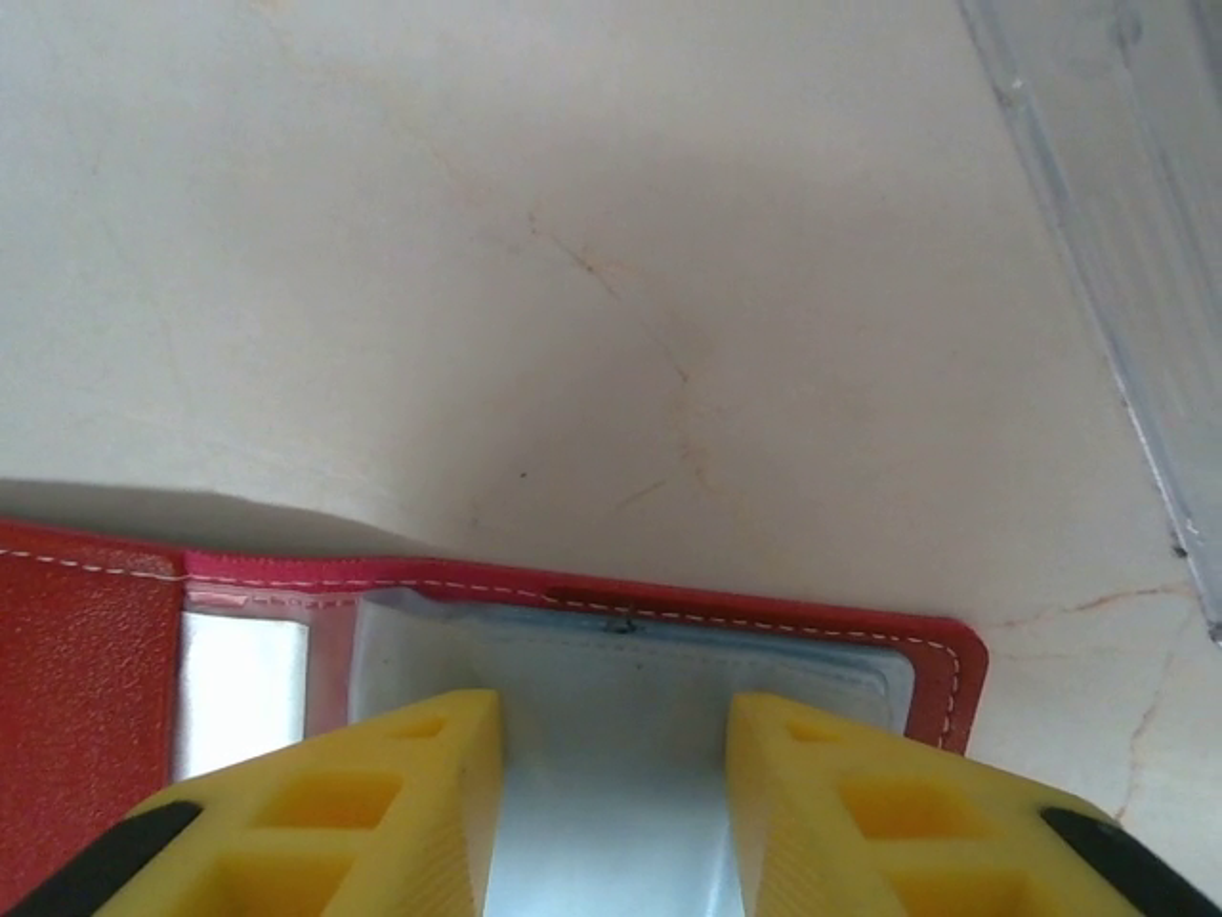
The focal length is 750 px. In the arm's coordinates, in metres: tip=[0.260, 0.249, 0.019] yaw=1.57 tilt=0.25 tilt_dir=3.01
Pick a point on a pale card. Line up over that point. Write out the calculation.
Pale card: at (631, 640)
Spot straight below the gripper: (618, 726)
Error right in the image: about 0.001 m
Error up in the image: about 0.012 m
Image right, in the arm's axes = (cos(yaw), sin(yaw)) = (cos(1.57), sin(1.57)) = (0.001, 1.000)
Image up, in the arm's axes = (-sin(yaw), cos(yaw)) = (-1.000, 0.001)
Move = error right * image right + error up * image up = 0.001 * (0.001, 1.000) + 0.012 * (-1.000, 0.001) = (-0.012, 0.001) m
Target = tip + move = (0.260, 0.249) + (-0.012, 0.001) = (0.248, 0.250) m
Length of the move = sqrt((-0.012)^2 + 0.001^2) = 0.012 m
Lined up before the move (within 0.02 m)? 0.012 < 0.02, so yes
